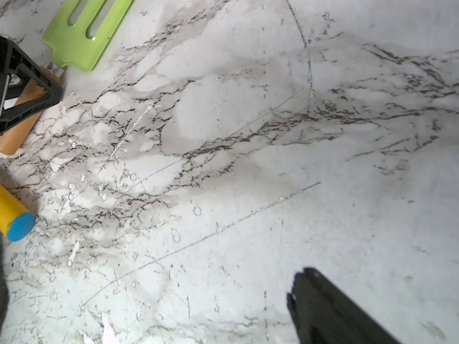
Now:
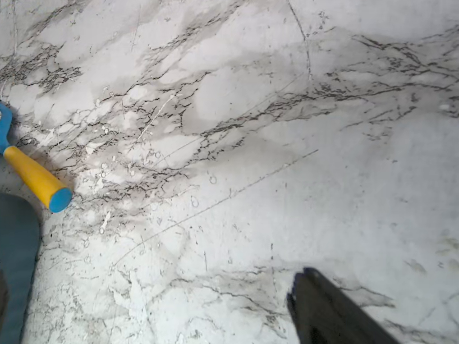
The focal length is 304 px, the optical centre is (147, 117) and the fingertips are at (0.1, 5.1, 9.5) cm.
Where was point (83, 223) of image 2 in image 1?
[48, 253]
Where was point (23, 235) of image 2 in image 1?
out of view
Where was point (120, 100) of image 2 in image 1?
[89, 108]
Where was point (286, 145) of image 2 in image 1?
[282, 174]
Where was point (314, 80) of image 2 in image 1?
[316, 97]
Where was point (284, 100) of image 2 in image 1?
[280, 120]
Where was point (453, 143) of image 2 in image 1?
out of view
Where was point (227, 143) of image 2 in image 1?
[214, 168]
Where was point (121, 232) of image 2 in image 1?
[92, 267]
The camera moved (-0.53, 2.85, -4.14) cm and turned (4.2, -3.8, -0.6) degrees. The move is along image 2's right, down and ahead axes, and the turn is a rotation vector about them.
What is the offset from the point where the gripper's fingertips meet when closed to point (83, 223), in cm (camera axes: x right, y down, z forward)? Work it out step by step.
In image 1: (48, 253)
Lens distortion: small
With the camera's turn undone = (48, 253) rotated by (-4.2, 3.8, 0.6) degrees = (65, 277)
Shift in y = 277 − 223 = 54 px
Pixels from centre = 277 − 117 = 160 px
Depth = (focal length × move down − pixels from centre × move ahead) / shift = (304 × 2.85 − 160 × (-4.14)) / 54 = (866.4 − (-662.4)) / 54 = 1528.8 / 54 = 28.3 cm
Right of the camera ≈ -6.0 cm
Down from the camera ≈ 9.2 cm
From the fingertips = (right, down, depth) − fingertips = (-6.0, 9.2, 28.3) − (0.1, 5.1, 9.5) = (-6.1, 4.1, 18.8) cm
If I closed now, would that point be between the fingertips? no
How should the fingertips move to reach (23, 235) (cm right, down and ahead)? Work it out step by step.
In image 1: out of view, so can't triangulate
Depth by eye ≈ 28.6 cm
Right of the camera ≈ -11.7 cm
Down from the camera ≈ 10.3 cm
From the fingertips = (right, down, depth) − fingertips = (-11.7, 10.3, 28.6) − (0.1, 5.1, 9.5) = (-11.8, 5.2, 19.1) cm
If I closed now, would that point be between the fingertips? no
